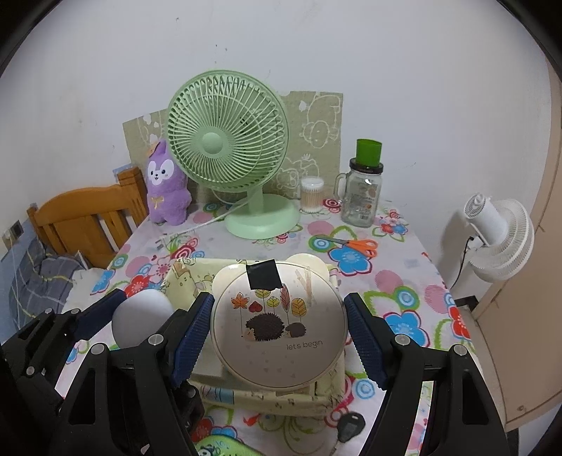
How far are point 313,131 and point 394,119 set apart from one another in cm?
22.0

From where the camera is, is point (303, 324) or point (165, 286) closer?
point (303, 324)

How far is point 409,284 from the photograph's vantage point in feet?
1.053

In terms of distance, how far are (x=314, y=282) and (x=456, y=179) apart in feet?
2.324

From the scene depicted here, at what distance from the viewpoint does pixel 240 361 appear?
9.4 centimetres

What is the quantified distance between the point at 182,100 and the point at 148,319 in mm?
313

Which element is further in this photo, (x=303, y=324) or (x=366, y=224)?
(x=366, y=224)

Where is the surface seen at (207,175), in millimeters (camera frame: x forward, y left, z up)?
(336, 119, 109)

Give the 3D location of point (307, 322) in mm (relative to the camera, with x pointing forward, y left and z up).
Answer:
(106, -15, -42)

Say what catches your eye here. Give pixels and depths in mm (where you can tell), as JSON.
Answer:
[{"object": "black key fob", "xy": [350, 424]}, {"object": "egg", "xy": [141, 321], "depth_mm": 117}, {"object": "yellow box", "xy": [183, 277], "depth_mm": 256}, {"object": "round cream case", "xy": [279, 326], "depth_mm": 105}, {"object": "white fan", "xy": [499, 238]}]

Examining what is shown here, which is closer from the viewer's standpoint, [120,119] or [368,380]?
[368,380]

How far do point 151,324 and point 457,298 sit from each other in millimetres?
1457

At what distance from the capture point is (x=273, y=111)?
0.266m

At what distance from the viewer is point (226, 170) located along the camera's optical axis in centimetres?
32.3

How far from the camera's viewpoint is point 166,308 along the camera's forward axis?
0.127 metres

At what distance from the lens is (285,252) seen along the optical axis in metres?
0.408

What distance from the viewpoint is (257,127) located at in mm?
276

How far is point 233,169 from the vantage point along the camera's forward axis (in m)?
0.321
